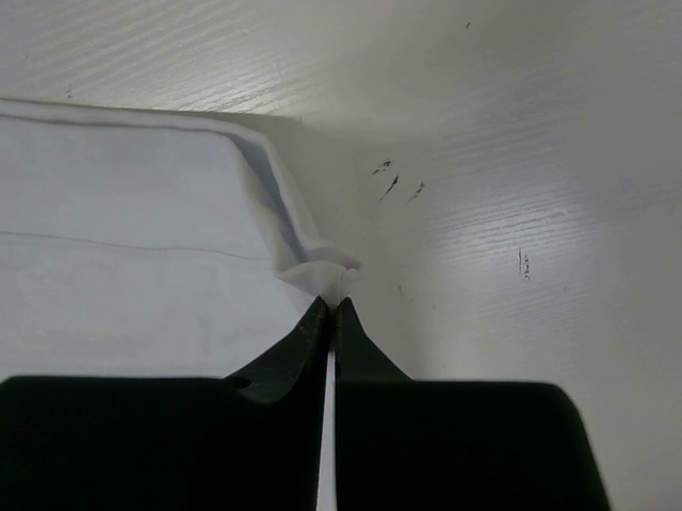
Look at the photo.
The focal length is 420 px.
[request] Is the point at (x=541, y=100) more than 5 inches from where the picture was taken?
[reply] yes
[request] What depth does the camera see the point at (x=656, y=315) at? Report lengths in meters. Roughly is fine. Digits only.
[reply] 0.25
